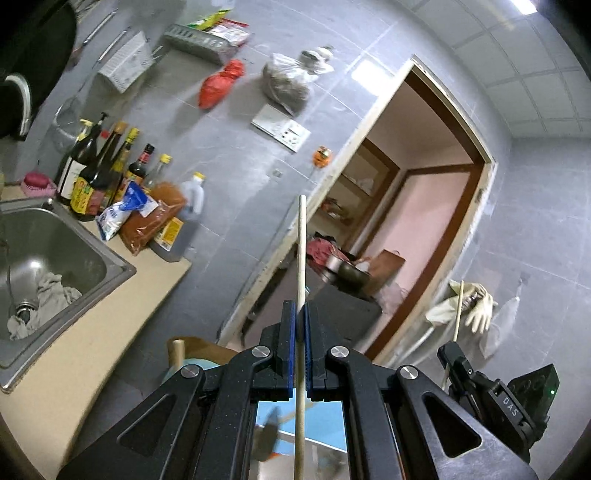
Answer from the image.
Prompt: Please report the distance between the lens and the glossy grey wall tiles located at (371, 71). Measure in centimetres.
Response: 64 centimetres.

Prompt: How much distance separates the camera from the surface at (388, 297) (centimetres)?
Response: 123 centimetres.

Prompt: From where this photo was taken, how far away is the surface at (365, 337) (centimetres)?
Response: 133 centimetres.

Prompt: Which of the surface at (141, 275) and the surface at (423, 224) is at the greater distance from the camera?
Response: The surface at (423, 224).

